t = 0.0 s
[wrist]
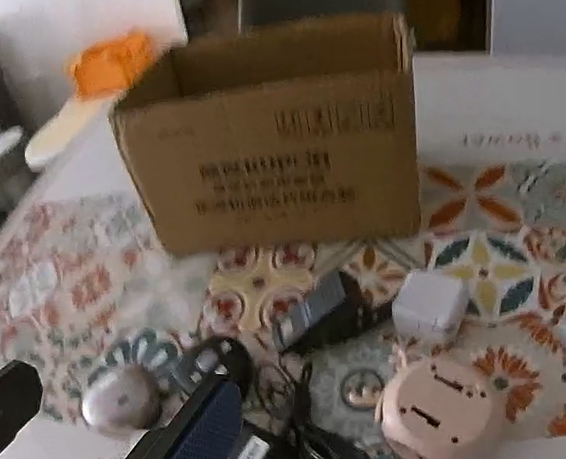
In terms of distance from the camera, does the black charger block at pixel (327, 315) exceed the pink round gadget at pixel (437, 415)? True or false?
True.
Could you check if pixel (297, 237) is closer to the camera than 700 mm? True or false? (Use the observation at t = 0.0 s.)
True.
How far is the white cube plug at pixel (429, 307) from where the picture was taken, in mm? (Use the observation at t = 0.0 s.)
About 299 mm.
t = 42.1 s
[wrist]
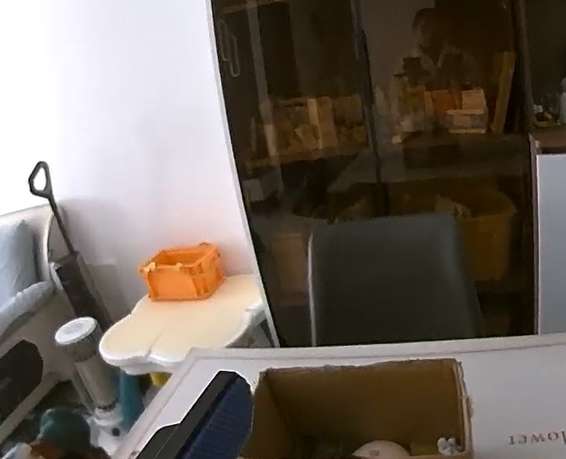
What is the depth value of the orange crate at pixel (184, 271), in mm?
About 1754 mm.
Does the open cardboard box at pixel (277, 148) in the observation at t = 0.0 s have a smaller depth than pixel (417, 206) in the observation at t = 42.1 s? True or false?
True.
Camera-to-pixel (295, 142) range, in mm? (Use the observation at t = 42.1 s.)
About 1382 mm.
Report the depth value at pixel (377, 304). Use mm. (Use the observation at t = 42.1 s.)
About 1097 mm.
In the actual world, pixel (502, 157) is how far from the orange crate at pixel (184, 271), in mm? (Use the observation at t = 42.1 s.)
About 1167 mm.
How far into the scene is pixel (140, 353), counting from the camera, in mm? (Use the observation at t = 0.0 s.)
About 369 mm.
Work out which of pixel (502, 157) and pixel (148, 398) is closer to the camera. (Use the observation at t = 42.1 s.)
Pixel (502, 157).
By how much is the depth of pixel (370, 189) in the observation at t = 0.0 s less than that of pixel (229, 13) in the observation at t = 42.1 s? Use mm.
912 mm.
